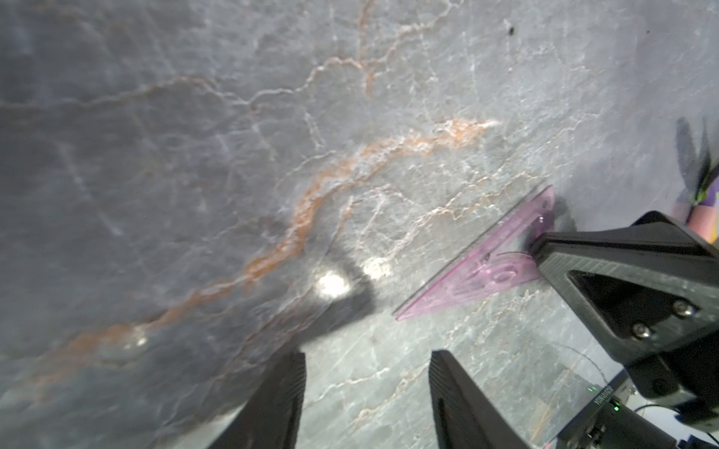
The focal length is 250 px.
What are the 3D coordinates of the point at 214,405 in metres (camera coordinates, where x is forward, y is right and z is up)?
(0.086, -0.050, -0.059)

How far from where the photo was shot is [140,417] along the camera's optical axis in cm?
7.6

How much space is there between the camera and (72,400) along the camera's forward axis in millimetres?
68

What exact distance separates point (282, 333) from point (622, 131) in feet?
0.827

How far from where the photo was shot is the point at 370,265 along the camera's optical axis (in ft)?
0.338

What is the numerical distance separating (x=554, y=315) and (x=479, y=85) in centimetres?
18.4

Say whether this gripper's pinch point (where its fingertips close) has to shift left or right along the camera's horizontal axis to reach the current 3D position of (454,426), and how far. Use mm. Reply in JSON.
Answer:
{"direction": "right", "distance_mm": 27}

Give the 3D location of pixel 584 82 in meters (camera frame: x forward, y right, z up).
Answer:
(0.143, 0.126, 0.074)

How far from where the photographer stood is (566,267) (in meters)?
0.133

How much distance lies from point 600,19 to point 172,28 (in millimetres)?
199

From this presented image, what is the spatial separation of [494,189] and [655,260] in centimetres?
7.9

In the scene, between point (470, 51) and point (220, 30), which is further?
point (470, 51)

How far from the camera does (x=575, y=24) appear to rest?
0.127 m

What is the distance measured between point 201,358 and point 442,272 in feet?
0.336

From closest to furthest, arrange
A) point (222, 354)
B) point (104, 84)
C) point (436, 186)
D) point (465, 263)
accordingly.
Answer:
1. point (104, 84)
2. point (222, 354)
3. point (436, 186)
4. point (465, 263)

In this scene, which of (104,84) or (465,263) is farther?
(465,263)

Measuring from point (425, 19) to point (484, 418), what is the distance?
115 millimetres

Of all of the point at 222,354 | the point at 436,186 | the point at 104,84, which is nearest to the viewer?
the point at 104,84

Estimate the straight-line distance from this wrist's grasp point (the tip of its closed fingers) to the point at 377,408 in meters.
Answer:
0.048

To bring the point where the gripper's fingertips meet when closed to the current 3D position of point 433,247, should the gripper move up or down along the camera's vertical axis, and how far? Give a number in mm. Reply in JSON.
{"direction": "up", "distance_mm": 39}

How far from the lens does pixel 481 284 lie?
14.2 cm

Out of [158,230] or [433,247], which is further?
[433,247]

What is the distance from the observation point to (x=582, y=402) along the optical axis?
294 millimetres

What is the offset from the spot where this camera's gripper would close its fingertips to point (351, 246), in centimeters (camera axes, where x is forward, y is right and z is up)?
(0.1, -0.4, 4.1)

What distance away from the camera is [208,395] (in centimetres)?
8.4

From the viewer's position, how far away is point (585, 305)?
136 millimetres

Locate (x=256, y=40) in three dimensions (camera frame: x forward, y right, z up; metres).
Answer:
(0.067, -0.028, 0.045)
